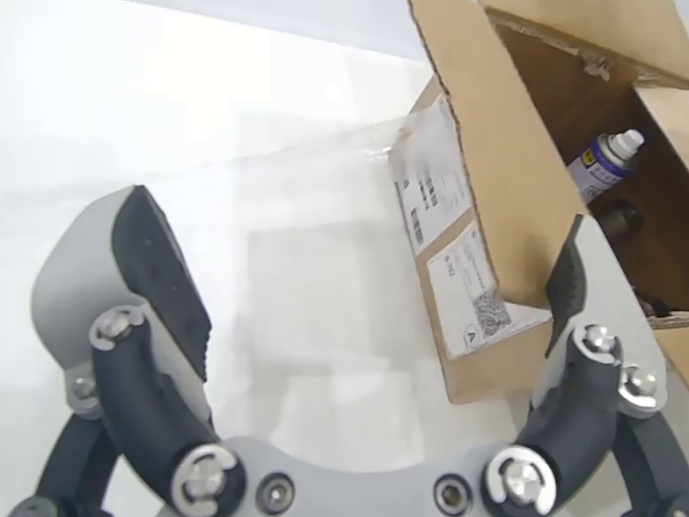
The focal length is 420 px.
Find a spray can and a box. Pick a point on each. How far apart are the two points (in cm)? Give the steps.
Spray can: pixel (603, 164), depth ≈ 38.1 cm
Box: pixel (568, 51), depth ≈ 33.9 cm
Difference across the image ≈ 10.3 cm
Depth difference = 38.1 - 33.9 = 4.2 cm
Straight-line distance = √(difference across the image² + depth difference²) = √(10.3² + 4.2²) = 11.1 cm
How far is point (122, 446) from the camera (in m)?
0.068
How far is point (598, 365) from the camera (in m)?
0.076
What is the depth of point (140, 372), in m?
0.075
